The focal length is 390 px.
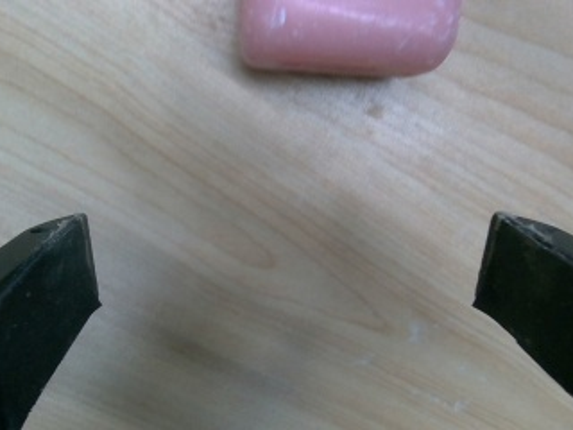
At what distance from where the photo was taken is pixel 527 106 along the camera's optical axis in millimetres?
129

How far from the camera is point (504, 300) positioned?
8.5cm

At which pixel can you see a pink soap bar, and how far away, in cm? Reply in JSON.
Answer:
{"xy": [350, 33], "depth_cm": 8.8}

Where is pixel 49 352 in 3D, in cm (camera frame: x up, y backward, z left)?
(-2.6, -7.0, 4.5)

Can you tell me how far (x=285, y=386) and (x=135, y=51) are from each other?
0.388 ft

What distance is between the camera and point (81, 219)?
0.08m

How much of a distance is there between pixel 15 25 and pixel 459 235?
0.15 meters

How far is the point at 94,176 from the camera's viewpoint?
0.11 m

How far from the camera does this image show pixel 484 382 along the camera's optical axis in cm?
14.9

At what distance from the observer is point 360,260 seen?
13.1cm

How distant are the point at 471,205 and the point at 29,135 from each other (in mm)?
140

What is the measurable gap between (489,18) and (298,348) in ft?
0.40

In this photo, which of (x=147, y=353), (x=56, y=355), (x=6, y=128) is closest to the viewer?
(x=56, y=355)

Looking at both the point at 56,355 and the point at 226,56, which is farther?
the point at 226,56

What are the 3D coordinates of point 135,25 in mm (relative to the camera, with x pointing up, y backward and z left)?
(53, -106, 42)

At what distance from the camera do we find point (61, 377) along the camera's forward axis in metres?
0.12

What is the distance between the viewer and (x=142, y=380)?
0.419ft
